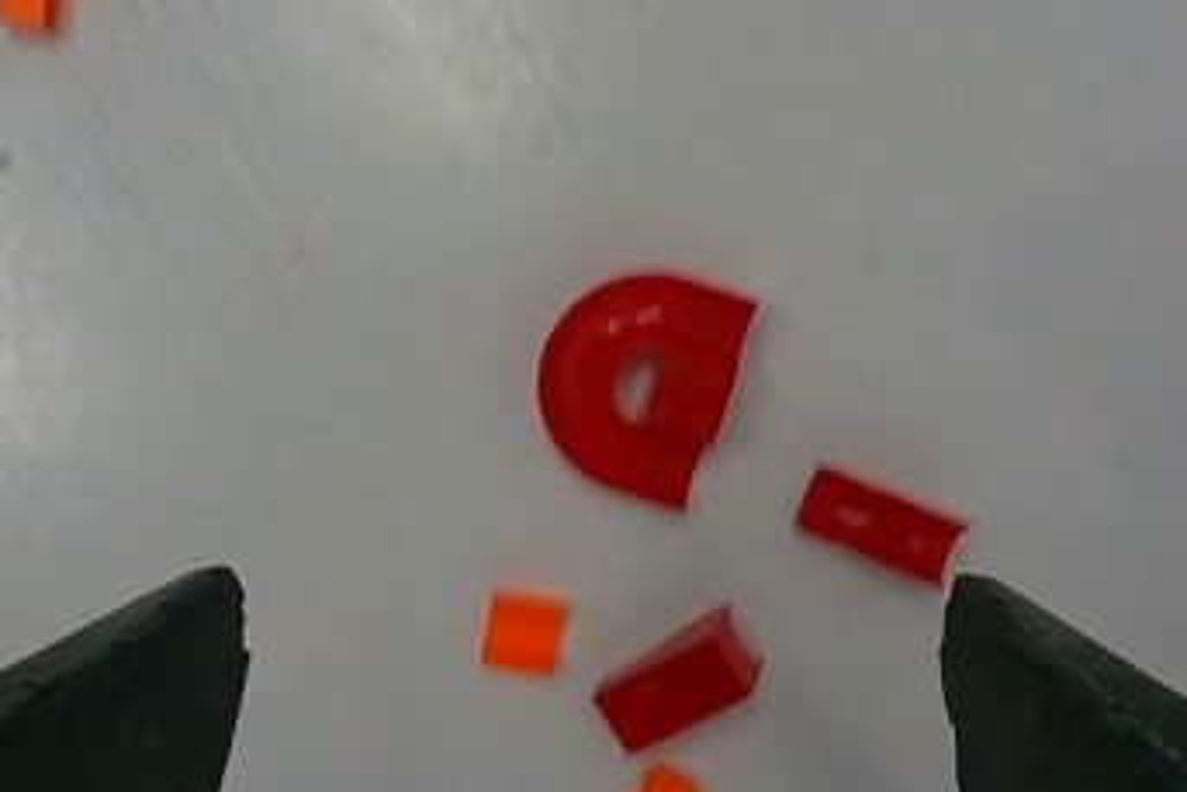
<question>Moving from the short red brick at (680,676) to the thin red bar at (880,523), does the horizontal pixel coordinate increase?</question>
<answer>yes</answer>
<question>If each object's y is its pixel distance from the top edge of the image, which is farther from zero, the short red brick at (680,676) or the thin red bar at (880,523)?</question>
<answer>the short red brick</answer>
